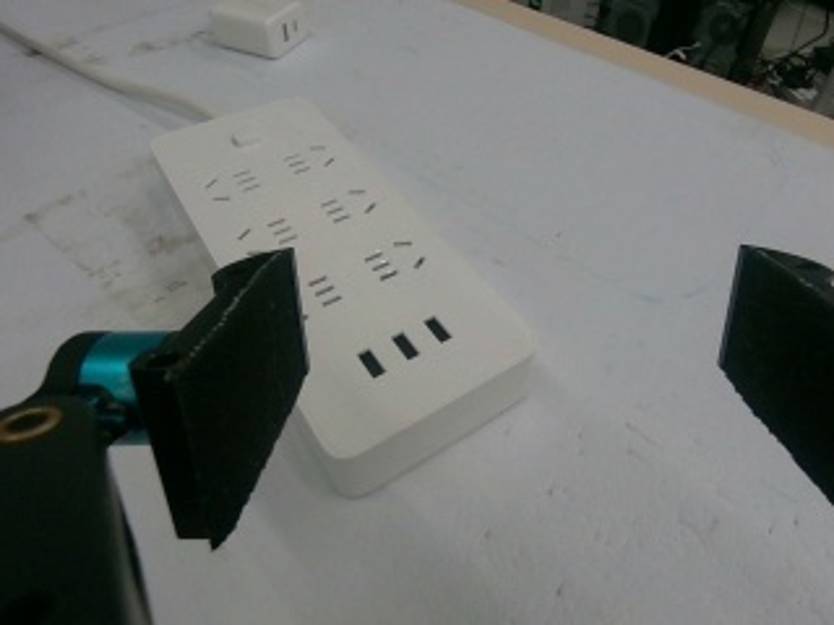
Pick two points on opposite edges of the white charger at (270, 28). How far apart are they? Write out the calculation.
Real span ≈ 6.7 cm
Opposite edges: (212, 28), (308, 28)
Span in pixels = 308 − 212 = 96 px
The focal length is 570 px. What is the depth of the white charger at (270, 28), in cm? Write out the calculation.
Distance from the camera = focal length × real span ÷ span in pixels = 570 × 6.7 ÷ 96 = 39.8 cm
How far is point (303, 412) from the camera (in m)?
0.19
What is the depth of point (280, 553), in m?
0.18
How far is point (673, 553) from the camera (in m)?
0.19
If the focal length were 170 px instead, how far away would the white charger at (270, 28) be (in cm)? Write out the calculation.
Distance from the camera = focal length × real span ÷ span in pixels = 170 × 6.7 ÷ 96 = 11.9 cm
